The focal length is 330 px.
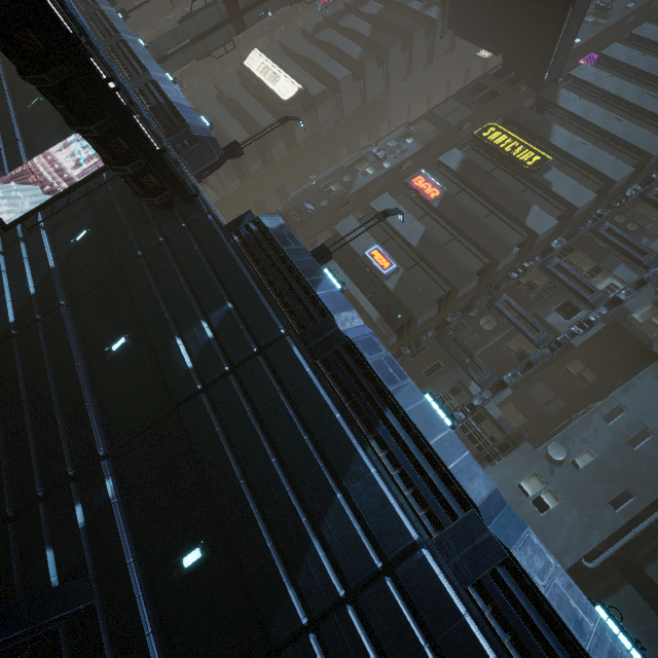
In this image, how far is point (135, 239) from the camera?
1227 centimetres

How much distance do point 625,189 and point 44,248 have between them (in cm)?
3122

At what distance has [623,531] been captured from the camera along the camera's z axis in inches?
676

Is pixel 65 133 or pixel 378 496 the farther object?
pixel 65 133

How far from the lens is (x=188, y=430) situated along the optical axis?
8789 mm

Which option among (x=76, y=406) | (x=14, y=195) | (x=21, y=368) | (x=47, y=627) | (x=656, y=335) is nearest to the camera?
(x=47, y=627)

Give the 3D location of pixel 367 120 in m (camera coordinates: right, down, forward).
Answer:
(4.43, -23.91, 37.78)

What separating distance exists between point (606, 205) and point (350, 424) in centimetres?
2306

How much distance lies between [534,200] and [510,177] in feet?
8.02

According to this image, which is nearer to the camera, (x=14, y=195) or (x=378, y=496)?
(x=378, y=496)

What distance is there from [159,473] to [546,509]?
18527 millimetres

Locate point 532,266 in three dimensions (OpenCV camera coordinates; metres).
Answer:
(12.35, -3.78, 20.02)

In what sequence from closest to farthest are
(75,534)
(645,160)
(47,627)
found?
(47,627)
(75,534)
(645,160)

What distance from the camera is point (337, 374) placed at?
367 inches

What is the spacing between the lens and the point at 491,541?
22.9 ft

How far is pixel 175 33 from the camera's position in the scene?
79.5ft

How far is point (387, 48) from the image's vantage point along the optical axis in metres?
33.0

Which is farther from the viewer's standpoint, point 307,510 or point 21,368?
point 21,368

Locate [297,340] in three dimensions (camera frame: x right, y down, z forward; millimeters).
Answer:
(-923, 348, 9680)

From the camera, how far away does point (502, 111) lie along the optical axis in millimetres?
28062

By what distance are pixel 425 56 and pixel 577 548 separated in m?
45.5

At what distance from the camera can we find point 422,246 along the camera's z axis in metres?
20.9

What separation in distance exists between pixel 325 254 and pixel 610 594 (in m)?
21.6
